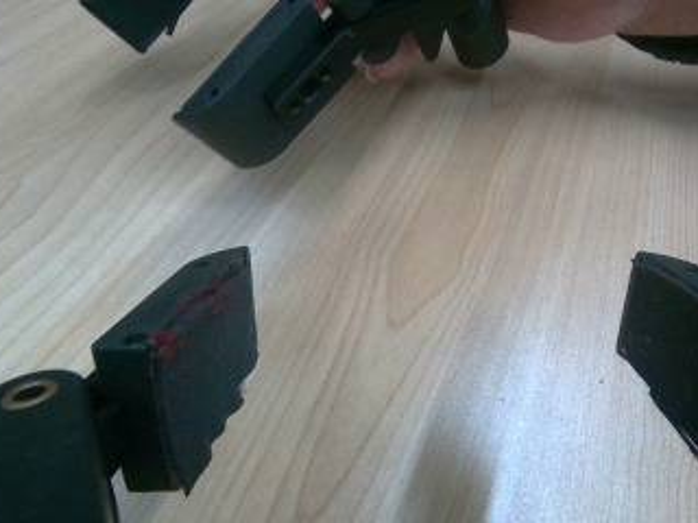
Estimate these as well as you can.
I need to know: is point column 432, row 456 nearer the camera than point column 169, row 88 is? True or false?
True
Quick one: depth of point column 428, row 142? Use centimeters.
19.7 centimeters
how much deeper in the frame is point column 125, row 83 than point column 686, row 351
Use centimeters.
12.2 centimeters
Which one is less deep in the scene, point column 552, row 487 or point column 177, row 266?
Point column 552, row 487
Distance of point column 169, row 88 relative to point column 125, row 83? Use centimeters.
1.7 centimeters
